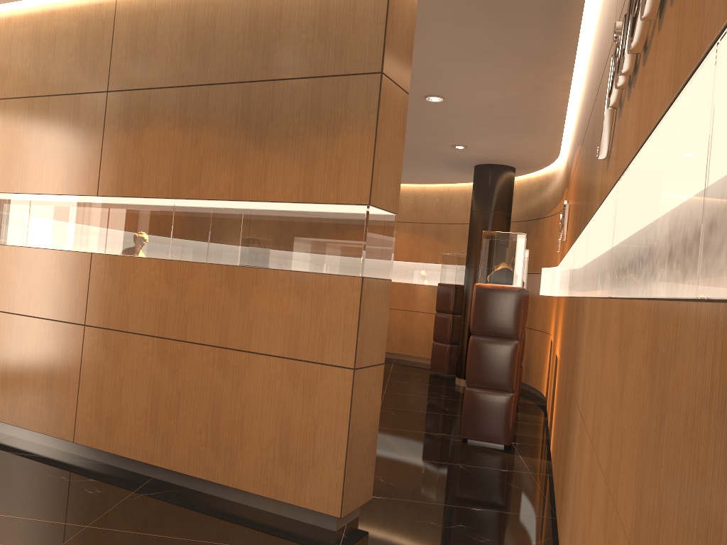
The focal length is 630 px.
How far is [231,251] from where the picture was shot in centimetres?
392

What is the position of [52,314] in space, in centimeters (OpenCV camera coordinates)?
(-227, 31, 460)

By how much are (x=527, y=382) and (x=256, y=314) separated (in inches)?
257

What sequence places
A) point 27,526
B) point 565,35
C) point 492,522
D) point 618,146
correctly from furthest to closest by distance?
point 565,35 > point 492,522 > point 27,526 > point 618,146

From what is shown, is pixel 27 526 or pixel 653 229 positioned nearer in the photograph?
pixel 653 229

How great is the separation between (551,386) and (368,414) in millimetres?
3626

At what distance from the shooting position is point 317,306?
3626mm

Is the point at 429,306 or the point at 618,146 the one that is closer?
the point at 618,146

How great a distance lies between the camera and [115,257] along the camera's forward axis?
4.35 metres

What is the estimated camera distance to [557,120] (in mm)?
6708

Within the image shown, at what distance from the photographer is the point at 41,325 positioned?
4.64 m

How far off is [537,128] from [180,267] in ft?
15.1

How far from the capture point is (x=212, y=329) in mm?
3950

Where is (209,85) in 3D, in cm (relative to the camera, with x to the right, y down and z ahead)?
(-100, -121, 406)

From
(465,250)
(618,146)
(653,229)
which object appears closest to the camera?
(653,229)

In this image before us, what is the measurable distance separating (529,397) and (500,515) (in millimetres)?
5064

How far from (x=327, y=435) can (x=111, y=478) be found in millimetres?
1582

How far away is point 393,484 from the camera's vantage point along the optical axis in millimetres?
4490

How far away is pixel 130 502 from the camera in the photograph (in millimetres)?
3708

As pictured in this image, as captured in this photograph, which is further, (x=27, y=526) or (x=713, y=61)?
(x=27, y=526)

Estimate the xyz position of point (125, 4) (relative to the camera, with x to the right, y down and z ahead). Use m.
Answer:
(-1.68, -1.89, 4.43)

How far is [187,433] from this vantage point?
3994mm

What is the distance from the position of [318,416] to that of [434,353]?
7023 millimetres
